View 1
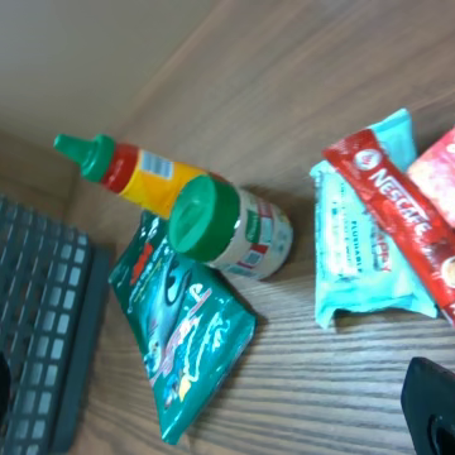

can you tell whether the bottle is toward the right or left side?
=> left
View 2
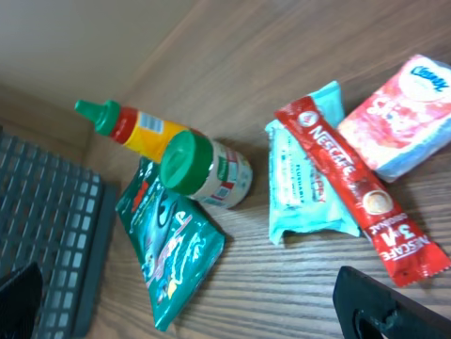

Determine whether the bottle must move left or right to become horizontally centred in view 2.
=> right
